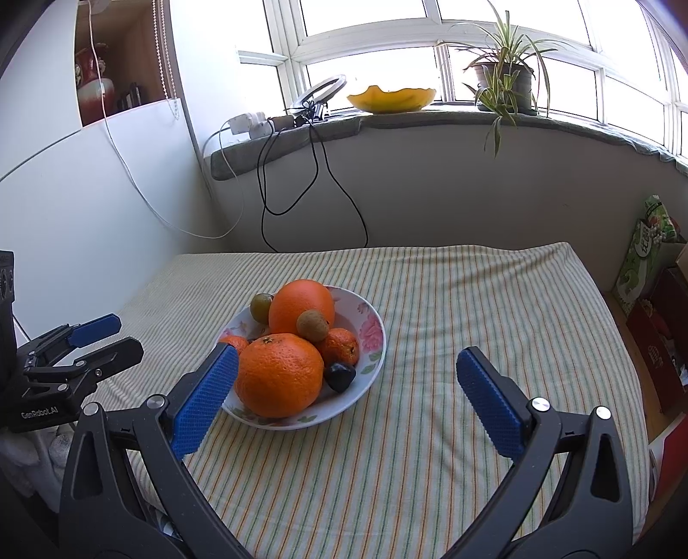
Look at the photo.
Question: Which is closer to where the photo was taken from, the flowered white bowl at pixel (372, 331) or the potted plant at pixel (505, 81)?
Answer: For the flowered white bowl at pixel (372, 331) versus the potted plant at pixel (505, 81), closer to the camera is the flowered white bowl.

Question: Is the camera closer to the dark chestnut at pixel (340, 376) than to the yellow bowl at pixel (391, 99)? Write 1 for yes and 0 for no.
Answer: 1

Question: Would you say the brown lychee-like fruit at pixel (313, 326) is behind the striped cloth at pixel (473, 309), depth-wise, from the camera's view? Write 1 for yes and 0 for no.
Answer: 0

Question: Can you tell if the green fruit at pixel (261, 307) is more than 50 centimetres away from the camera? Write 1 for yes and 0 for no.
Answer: 0

